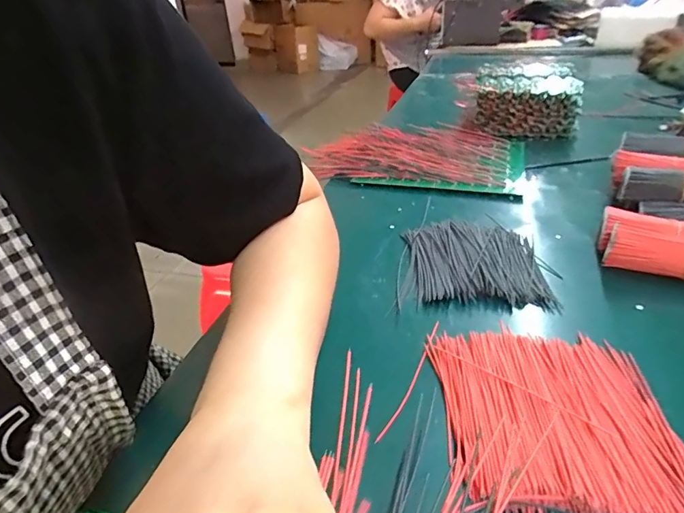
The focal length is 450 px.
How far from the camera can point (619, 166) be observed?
1.546ft

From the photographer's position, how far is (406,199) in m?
0.528

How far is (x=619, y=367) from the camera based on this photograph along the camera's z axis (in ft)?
0.948

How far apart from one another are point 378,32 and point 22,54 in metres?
2.100

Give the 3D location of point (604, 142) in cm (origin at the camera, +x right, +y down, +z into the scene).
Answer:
(38.9, -16.8, 65.2)

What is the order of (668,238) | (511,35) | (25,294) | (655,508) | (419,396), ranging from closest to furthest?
(25,294) → (655,508) → (419,396) → (668,238) → (511,35)

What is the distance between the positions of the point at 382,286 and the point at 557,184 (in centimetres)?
29.8

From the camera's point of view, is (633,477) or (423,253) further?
(423,253)

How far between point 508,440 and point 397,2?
1.858 m

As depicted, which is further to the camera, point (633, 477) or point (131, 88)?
point (633, 477)

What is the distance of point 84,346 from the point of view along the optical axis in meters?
0.174

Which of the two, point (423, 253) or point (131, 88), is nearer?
point (131, 88)

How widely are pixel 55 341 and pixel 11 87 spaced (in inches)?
3.76

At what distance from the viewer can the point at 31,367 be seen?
160 mm

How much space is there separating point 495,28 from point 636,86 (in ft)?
1.999

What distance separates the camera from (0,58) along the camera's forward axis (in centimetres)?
16.3

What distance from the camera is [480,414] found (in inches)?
10.36

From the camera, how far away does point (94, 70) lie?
0.569 feet

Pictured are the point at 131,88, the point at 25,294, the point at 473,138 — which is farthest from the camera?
the point at 473,138

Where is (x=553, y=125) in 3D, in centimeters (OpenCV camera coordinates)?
(32.2, -19.9, 67.2)

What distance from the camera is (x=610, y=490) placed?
22.1 centimetres

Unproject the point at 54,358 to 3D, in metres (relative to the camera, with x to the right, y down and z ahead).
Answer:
(-0.105, 0.037, 0.167)

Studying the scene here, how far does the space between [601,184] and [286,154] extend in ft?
1.392
